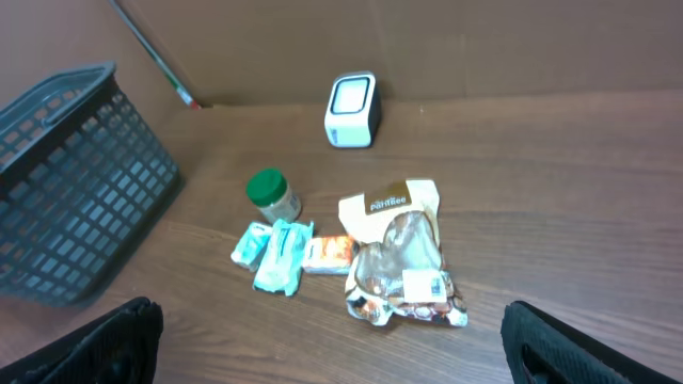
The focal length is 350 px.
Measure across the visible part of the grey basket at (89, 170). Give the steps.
Real span ≈ 42.6 cm
Edge pixels: (89, 67), (89, 291)
Span in the image = 291 − 67 = 224 px
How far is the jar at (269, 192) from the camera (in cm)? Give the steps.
Real span ≈ 9.8 cm
Edge pixels: (256, 174), (291, 221)
Span in the image = √((291 − 256)² + (221 − 174)²) = 59 px
Distance = focal length × real span ÷ span in the image = 350 × 9.8 ÷ 59 = 58.1 cm
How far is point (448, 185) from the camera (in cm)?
54.0
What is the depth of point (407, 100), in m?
0.713
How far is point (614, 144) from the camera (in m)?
0.484
